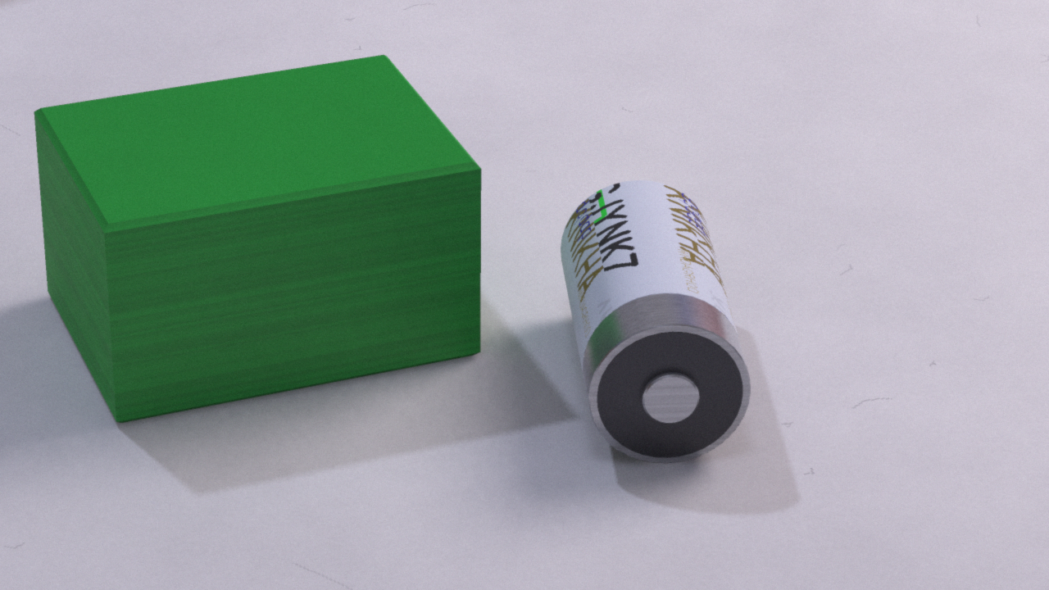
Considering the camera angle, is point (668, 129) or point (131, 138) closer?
point (131, 138)

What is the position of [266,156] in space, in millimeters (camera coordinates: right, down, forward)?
(-43, -23, 497)

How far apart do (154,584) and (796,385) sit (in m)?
0.118

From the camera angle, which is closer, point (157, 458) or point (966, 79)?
point (157, 458)

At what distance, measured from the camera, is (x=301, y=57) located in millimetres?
618

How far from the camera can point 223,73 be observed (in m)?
0.611

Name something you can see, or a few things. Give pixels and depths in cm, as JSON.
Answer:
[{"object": "block", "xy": [259, 234], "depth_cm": 48.6}]

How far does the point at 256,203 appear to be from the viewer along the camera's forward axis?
0.484 m

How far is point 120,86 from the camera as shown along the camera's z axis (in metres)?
0.605

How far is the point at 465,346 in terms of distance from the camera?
1.680ft

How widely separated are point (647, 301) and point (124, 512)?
0.291 ft

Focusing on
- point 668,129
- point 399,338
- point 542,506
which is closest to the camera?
point 542,506

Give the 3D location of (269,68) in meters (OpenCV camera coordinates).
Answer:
(-0.052, -0.046, 0.614)

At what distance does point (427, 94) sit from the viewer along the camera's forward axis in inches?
23.77

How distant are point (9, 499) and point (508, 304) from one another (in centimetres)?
10.1

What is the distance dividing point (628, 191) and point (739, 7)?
0.460ft

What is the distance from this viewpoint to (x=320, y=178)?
0.491m

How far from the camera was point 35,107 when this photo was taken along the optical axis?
1.957ft
